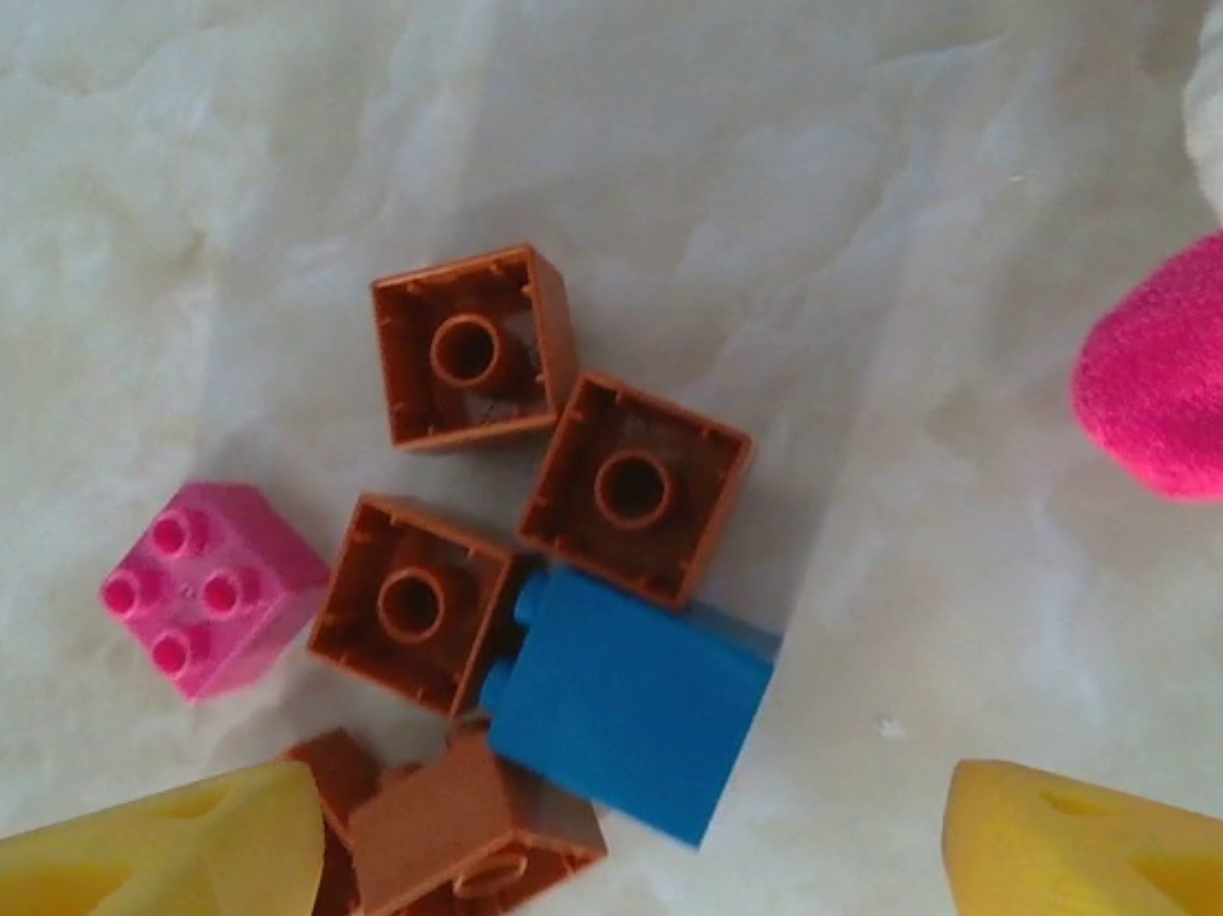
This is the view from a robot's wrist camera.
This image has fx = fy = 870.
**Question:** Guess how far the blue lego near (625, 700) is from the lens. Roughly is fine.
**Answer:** The depth is 0.14 m.

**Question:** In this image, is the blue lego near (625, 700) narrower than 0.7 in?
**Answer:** No.

